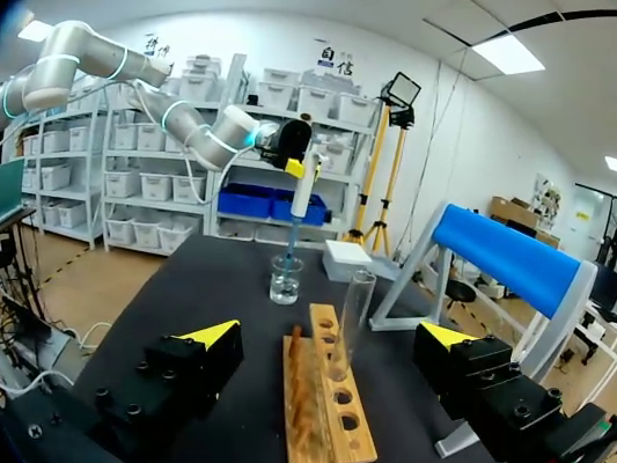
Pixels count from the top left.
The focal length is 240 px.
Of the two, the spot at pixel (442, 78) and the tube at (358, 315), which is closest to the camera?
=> The tube at (358, 315).
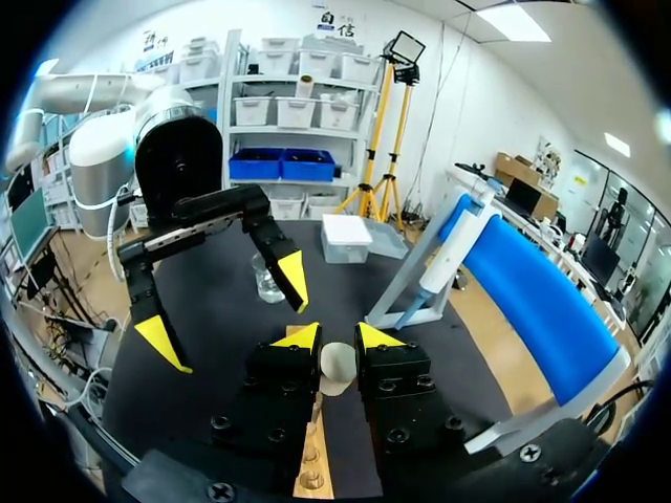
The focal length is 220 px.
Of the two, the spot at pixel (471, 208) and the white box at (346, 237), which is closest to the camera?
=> The spot at pixel (471, 208).
